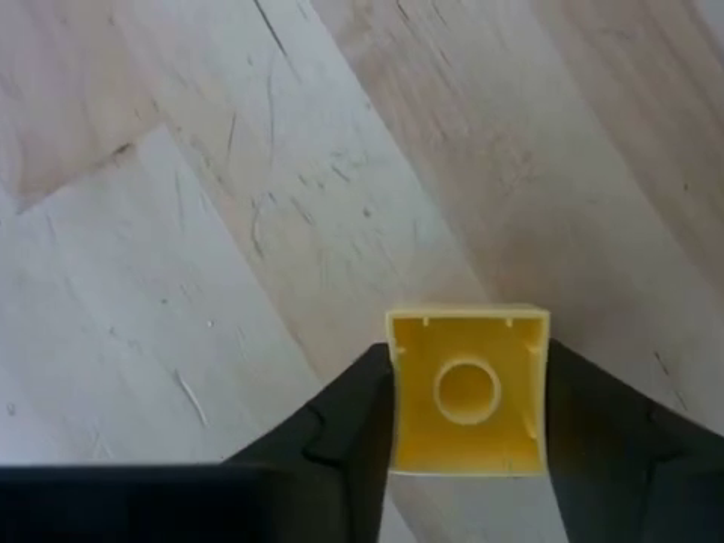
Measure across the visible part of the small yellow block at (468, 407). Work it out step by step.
True size ≈ 3.3 cm
Endpoints: (468, 306), (468, 474)
Apparent size = 474 - 306 = 168 px
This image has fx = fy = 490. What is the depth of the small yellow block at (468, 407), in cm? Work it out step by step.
Distance from the camera = focal length × true size / apparent size = 490 × 3.3 / 168 = 9.6 cm
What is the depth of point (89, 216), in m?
0.121
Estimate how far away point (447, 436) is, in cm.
9.9
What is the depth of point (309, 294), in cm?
11.9
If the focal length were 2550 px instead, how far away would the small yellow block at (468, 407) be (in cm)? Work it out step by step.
Distance from the camera = focal length × true size / apparent size = 2550 × 3.3 / 168 = 50.1 cm
